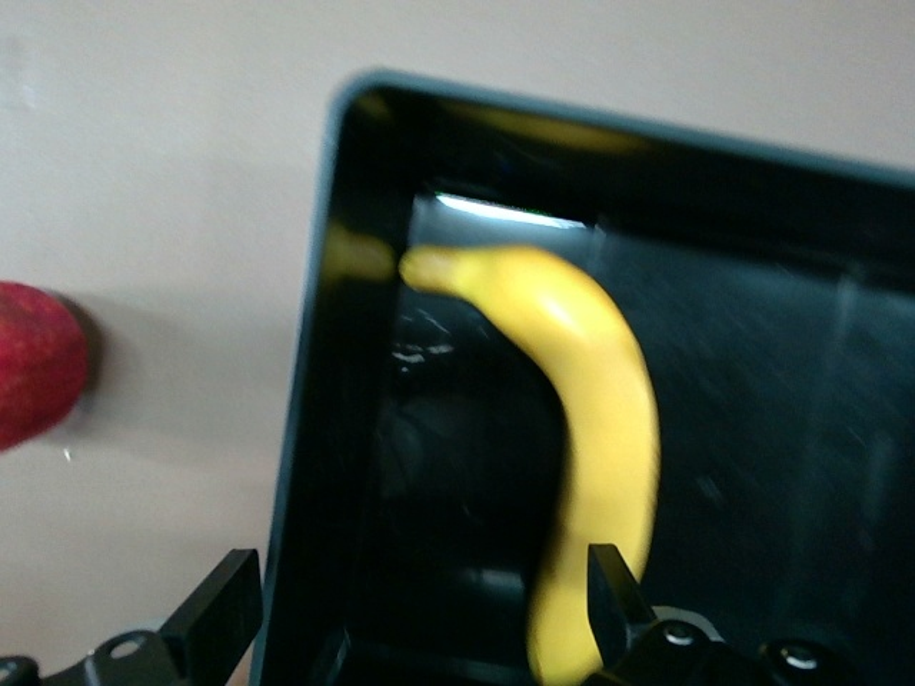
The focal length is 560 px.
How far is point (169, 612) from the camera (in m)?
0.267
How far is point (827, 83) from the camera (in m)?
0.220
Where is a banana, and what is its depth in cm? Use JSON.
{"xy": [538, 299], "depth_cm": 20.4}
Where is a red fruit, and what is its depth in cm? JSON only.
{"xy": [43, 342], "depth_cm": 21.1}
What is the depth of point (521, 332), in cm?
21.0
